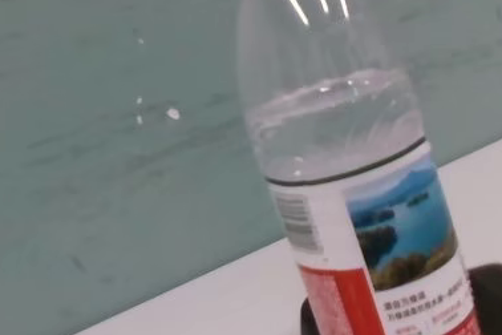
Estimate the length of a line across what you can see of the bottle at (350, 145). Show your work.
Actual size ≈ 6.1 cm
Edges: (261, 169), (423, 127)
Size in the image = sqrt((423 - 261)^2 + (169 - 127)^2) = 167 px
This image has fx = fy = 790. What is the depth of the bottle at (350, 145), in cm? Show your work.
Depth = focal length * actual size / size in the image = 790 * 6.1 / 167 = 28.9 cm
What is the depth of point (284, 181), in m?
0.304
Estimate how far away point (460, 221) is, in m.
0.546
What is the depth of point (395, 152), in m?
0.288
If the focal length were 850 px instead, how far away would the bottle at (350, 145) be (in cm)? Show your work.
Depth = focal length * actual size / size in the image = 850 * 6.1 / 167 = 31.0 cm
